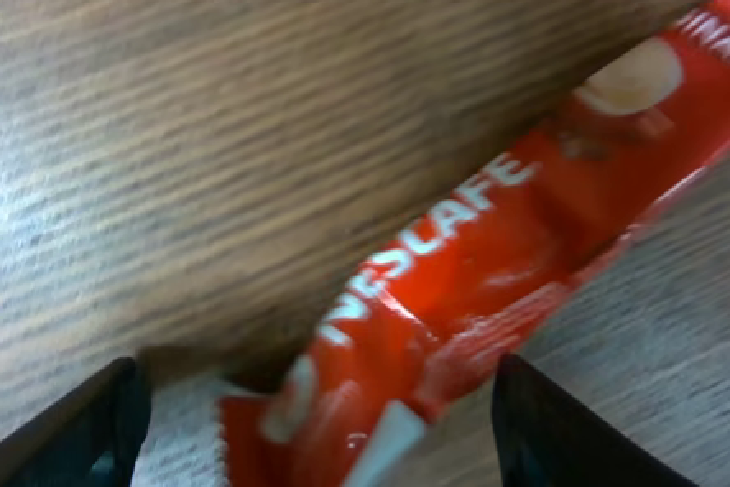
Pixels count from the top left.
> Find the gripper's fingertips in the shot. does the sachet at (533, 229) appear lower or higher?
higher
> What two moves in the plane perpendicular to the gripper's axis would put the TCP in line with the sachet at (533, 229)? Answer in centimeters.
3.8 to the right / 2.6 up
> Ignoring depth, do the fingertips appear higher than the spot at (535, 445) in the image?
yes
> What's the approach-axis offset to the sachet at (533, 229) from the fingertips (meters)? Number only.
0.010
